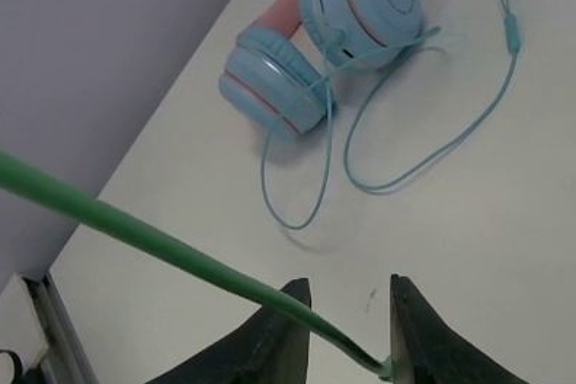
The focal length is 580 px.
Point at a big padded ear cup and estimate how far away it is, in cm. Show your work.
Position in the image: (268, 74)
Edge pixels: (233, 50), (319, 119)
Span in pixels = √((319 − 233)² + (119 − 50)²) = 110 px
Physical span ≈ 7.4 cm
Depth = focal length × physical span ÷ span in pixels = 580 × 7.4 ÷ 110 = 39.0 cm
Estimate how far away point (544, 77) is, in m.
0.31
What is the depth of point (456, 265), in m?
0.30
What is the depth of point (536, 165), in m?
0.29
